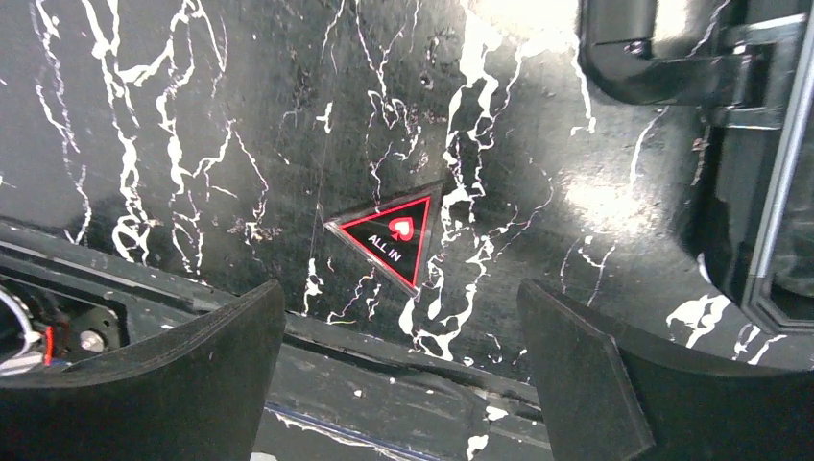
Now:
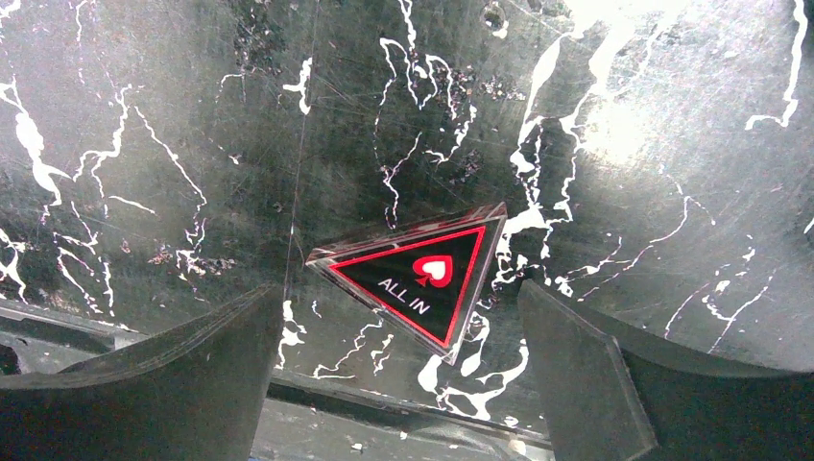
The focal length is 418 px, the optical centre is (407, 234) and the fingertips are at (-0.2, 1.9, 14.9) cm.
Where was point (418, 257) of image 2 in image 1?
[391, 218]
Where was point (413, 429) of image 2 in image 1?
[399, 376]
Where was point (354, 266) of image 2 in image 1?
[354, 226]
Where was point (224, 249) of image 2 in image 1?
[275, 221]
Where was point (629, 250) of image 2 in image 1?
[523, 215]
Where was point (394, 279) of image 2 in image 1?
[378, 235]
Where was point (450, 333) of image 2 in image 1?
[416, 277]
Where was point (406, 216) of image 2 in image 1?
[385, 195]
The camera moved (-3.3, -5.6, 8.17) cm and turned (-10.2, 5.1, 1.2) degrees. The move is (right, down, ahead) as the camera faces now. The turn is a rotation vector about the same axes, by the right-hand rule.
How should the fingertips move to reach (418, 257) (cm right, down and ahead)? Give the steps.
Same point in image 1: (391, 218)
Lens distortion: small
With the camera's turn undone = (391, 218) rotated by (10.2, -5.1, -1.2) degrees = (351, 142)
Disparity in y = 142 - 257 = -115 px
Pixels from centre = 142 - 234 = -92 px
Depth = (focal length · move down - pixels from centre · move ahead) / disparity = (418 · (-5.6) - (-92) · 8.17) / (-115) = (-2340.8 - (-751.64)) / (-115) = -1589.16 / (-115) = 13.8 cm
Right of the camera = (x - centre x) · depth / focal length = (418 - 407) · 13.8 / 418 = 0.4 cm
Down from the camera = (y - centre y) · depth / focal length = (257 - 234) · 13.8 / 418 = 0.8 cm
Offset = (right, down, depth) - fingertips = (0.4, 0.8, 13.8) - (-0.2, 1.9, 14.9) = (0.6, -1.1, -1.1) cm
Between the fingers? maybe
